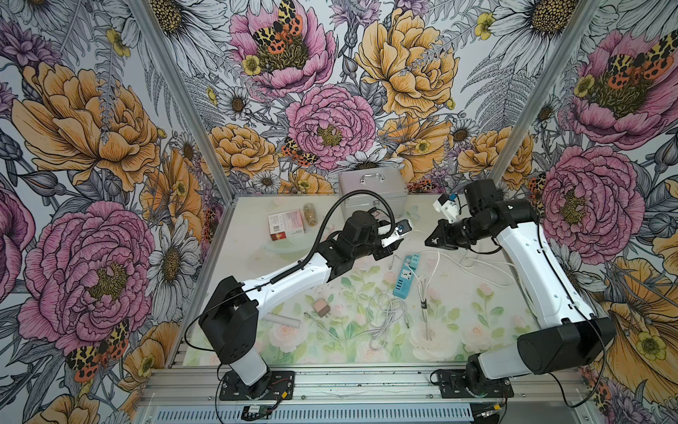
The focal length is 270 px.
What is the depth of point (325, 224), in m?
0.625
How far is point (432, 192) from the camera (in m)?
1.283
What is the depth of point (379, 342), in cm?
82.8
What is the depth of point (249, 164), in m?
1.148
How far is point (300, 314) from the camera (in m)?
0.890
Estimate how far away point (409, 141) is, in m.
1.058
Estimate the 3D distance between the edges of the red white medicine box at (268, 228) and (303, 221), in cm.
13.8
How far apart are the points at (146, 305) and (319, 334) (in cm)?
50.2
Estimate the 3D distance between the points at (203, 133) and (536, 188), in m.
1.225
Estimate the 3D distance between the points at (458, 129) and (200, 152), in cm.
99.9
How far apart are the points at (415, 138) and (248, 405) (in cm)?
103.4
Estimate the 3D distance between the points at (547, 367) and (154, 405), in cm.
93.4
